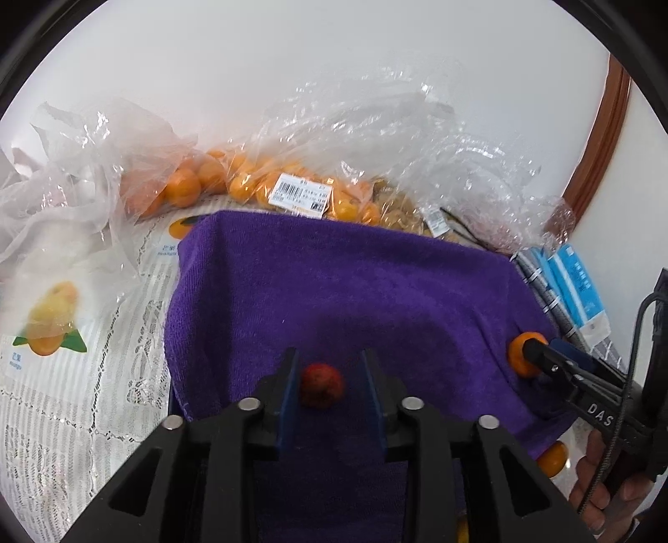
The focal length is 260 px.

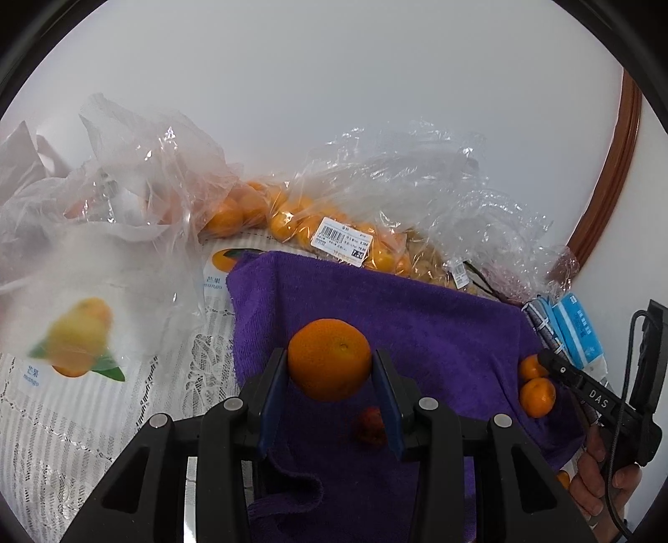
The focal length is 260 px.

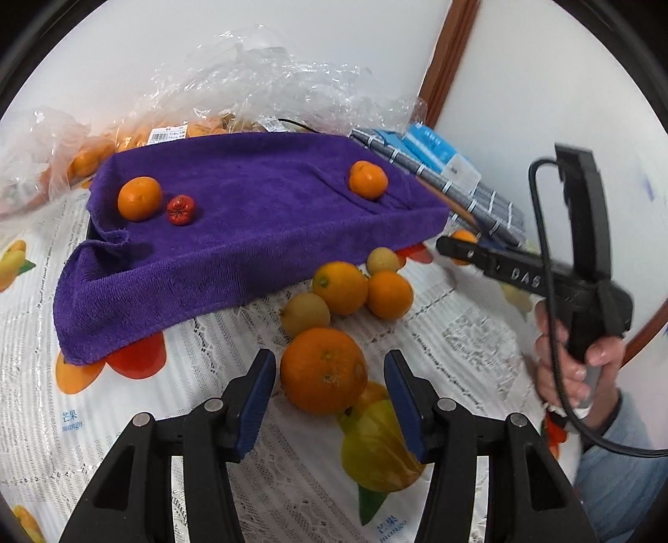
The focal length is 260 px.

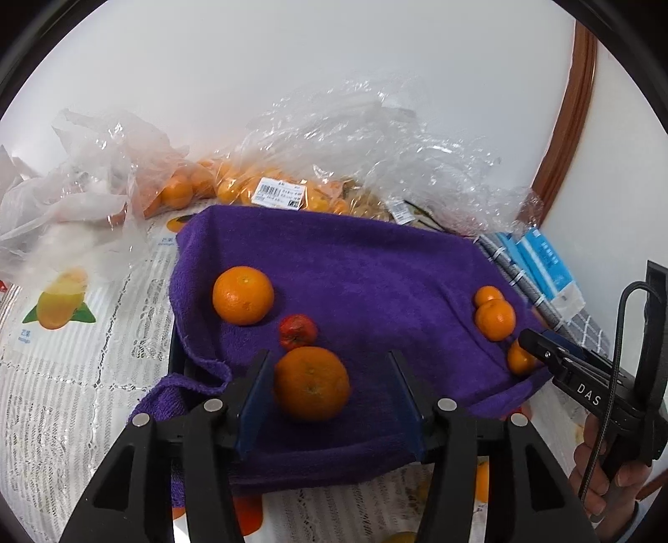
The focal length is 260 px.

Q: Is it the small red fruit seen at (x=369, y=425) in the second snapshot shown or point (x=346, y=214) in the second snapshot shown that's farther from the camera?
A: point (x=346, y=214) in the second snapshot shown
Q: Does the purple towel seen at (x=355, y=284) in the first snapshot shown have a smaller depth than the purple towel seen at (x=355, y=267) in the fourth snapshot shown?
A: yes
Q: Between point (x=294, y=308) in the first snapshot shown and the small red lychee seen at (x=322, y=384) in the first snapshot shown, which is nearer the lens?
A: the small red lychee seen at (x=322, y=384) in the first snapshot shown
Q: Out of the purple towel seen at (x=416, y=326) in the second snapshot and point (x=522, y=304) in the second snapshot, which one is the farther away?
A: point (x=522, y=304) in the second snapshot
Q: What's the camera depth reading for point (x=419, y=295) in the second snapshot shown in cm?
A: 23.2 centimeters
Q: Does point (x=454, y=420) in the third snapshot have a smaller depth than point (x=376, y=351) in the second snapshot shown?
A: yes
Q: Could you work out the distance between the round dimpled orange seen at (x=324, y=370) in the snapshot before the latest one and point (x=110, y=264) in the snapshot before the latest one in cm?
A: 13.7 centimeters
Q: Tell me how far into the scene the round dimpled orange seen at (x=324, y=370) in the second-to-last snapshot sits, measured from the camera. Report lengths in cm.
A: 10.3 centimeters
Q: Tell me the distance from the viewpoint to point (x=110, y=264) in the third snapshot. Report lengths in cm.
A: 11.0 centimeters
